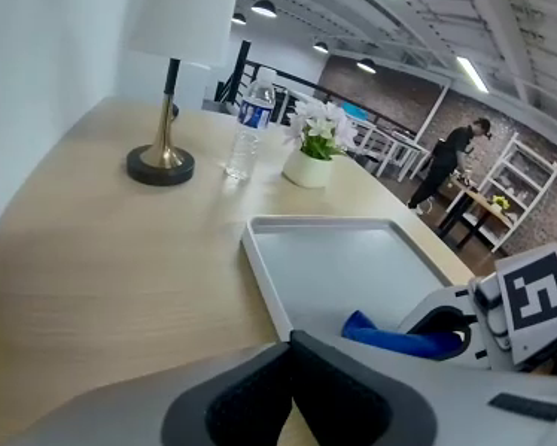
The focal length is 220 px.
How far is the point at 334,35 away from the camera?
16.389 ft

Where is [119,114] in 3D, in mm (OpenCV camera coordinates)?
(-469, -319, 552)

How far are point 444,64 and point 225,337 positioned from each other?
619.7 centimetres

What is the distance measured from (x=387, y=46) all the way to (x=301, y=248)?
6737 mm

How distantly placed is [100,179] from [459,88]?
20.409ft

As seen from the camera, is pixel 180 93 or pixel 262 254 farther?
pixel 180 93

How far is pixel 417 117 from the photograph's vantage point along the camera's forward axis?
14.973 feet

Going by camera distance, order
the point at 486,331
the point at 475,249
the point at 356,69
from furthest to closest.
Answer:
the point at 356,69, the point at 475,249, the point at 486,331

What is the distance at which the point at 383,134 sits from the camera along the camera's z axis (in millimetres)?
3470

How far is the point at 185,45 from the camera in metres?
0.243

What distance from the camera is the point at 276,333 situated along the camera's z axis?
23.6 centimetres

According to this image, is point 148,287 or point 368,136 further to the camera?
point 368,136

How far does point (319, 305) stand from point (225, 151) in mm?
457

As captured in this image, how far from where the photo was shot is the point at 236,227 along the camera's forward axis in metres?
0.355

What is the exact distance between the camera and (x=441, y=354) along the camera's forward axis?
174 mm

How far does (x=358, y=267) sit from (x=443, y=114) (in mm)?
5782

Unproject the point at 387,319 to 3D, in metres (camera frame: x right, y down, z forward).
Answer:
(0.155, 0.139, 0.286)

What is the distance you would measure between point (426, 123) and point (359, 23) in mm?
2779

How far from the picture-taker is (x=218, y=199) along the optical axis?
0.399 meters

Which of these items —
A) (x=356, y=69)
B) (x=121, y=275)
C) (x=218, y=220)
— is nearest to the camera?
(x=121, y=275)

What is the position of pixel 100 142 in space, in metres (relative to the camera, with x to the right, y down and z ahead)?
(-0.394, -0.177, 0.412)

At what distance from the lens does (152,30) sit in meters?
0.215

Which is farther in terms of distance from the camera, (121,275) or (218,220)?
(218,220)
